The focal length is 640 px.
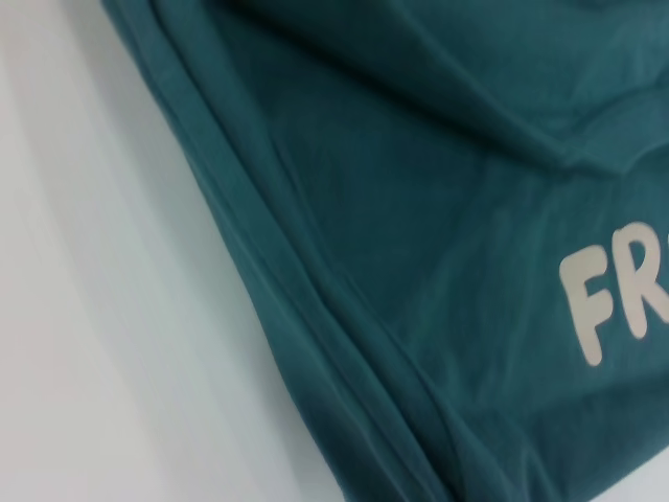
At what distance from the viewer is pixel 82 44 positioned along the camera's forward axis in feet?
0.714

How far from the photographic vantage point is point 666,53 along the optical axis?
0.347 metres

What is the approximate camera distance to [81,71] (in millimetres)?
218

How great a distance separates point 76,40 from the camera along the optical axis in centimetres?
21.7
